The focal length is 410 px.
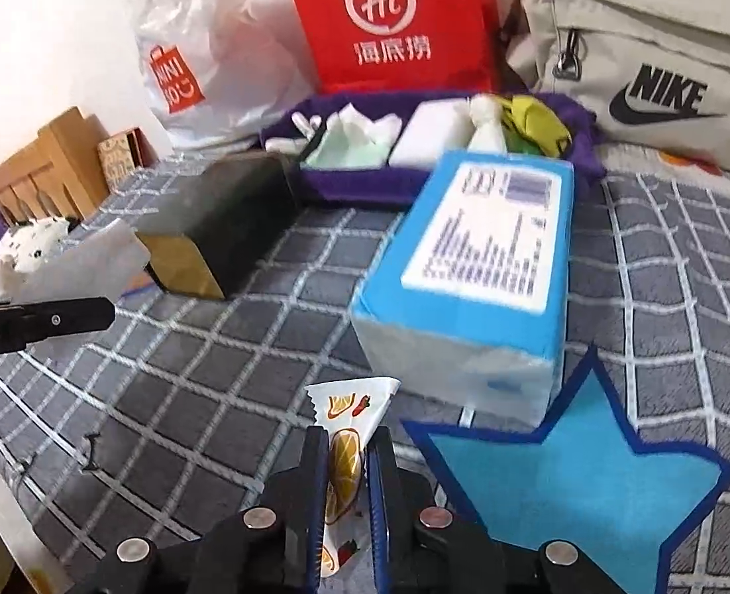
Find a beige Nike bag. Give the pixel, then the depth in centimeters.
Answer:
[650, 76], 30.2 centimeters

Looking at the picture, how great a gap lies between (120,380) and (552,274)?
274 mm

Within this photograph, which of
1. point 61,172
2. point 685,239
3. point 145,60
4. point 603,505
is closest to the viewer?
point 603,505

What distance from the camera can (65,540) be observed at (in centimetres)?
15.7

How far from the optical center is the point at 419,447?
7.01 inches

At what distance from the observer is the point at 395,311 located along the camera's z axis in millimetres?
171

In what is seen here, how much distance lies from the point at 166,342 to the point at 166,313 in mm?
34

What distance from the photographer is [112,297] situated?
0.20 metres

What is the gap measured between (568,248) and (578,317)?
5.2 centimetres

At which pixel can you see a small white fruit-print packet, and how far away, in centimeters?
(345, 446), 11.1 centimeters

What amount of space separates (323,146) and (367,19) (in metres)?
0.20

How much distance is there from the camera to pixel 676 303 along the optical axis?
0.639 feet

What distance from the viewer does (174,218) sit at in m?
0.27

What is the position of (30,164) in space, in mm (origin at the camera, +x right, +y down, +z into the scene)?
(-1010, -441, 892)

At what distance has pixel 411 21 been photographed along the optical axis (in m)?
0.39

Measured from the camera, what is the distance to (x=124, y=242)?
21.2cm

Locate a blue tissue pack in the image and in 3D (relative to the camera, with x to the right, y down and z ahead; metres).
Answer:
(479, 275), at (0.050, -0.010, 0.173)

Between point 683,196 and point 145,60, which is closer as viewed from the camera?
point 683,196

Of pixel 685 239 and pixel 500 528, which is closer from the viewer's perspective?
pixel 500 528

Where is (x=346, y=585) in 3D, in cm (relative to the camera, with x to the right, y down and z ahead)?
(-0.7, 11.8, 13.8)
